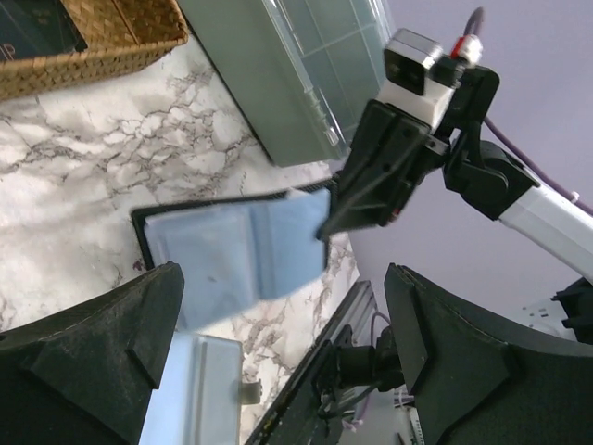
Along the optical axis, point (520, 246) is offset behind point (136, 360) by 644 millimeters.
From where the picture was taken, point (116, 77) is about 320 millimeters away.
The distance separating point (372, 428) and point (520, 246) is roughly 478 millimeters.
Point (372, 428) is at a depth of 698 millimeters.
From the viewpoint of this photo, point (390, 82) is 311 millimeters away.
Taking depth into account, point (399, 111) and point (390, 82) are 26 millimeters apart.
Comparing point (399, 111) with point (452, 339), the object at greater depth is point (399, 111).
